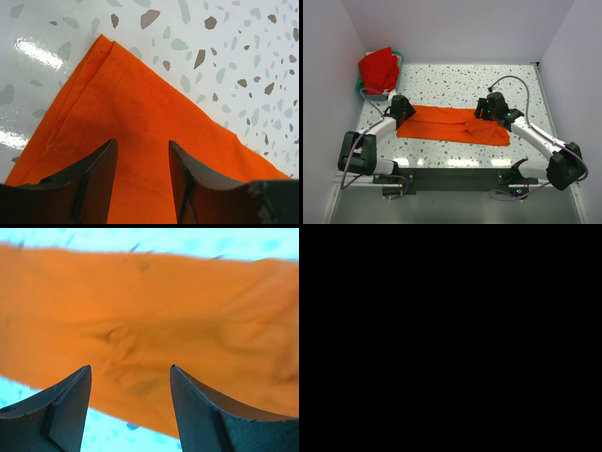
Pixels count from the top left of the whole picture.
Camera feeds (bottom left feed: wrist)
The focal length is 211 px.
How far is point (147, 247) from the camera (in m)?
0.242
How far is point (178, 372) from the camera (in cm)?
12.8
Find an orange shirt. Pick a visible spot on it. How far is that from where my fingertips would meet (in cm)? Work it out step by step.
Where the fingertips would meet: pixel (130, 371), depth ≈ 14.9 cm
Orange shirt: pixel (133, 315), depth ≈ 25.2 cm
Forward = object depth − fingertip depth = 25.2 − 14.9 = 10.3 cm
Right of the fingertips ≈ 0.3 cm
Down from the fingertips ≈ -5.4 cm
Distance = √(forward² + right² + down²) = √(10.3² + 0.3² + (-5.4)²) = 11.6 cm
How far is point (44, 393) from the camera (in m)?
0.095
